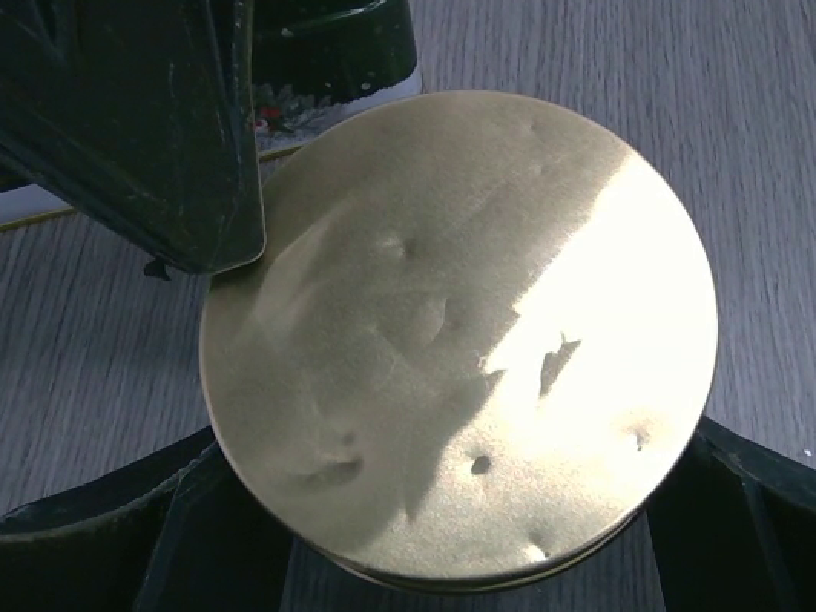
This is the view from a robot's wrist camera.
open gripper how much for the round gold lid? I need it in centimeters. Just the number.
7.2
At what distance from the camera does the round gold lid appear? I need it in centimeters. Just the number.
9.0
